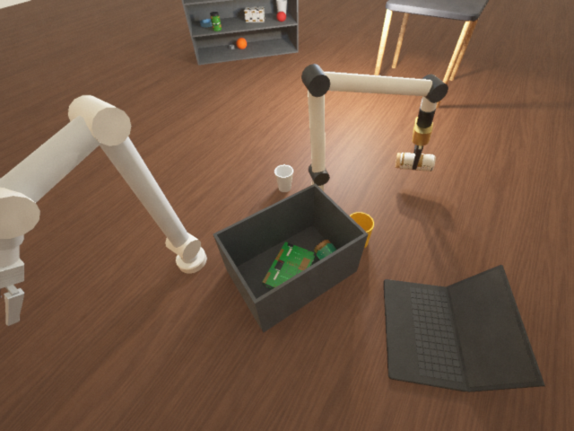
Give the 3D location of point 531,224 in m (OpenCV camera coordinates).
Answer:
(0.945, 0.036, 1.122)

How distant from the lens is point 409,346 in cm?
84.5

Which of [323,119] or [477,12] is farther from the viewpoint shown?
[477,12]

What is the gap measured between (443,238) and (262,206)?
71.9 cm

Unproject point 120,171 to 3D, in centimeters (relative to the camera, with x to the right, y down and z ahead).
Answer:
(-38.3, -10.2, 66.8)

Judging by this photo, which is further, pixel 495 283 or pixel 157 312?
pixel 157 312

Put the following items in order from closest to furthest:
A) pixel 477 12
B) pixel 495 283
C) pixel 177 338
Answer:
pixel 495 283 < pixel 177 338 < pixel 477 12

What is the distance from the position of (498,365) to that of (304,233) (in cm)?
68.3

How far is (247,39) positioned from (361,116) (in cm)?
134.4

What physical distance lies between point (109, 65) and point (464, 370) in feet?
9.111

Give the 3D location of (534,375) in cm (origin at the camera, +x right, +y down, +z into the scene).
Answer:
(55.6, 35.9, 65.1)

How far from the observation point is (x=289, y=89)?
1867 millimetres

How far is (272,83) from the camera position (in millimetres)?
1929

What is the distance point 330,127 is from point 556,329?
122.9cm

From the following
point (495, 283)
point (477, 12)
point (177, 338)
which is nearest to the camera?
point (495, 283)

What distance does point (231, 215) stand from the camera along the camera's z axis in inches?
47.35

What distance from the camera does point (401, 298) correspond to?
937 mm

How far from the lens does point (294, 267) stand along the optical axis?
1008 mm

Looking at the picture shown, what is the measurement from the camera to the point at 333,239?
1047 millimetres

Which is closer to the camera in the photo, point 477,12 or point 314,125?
point 314,125

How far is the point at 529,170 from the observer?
1.318m

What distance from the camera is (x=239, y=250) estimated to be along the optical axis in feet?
3.240

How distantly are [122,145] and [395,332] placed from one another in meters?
0.880
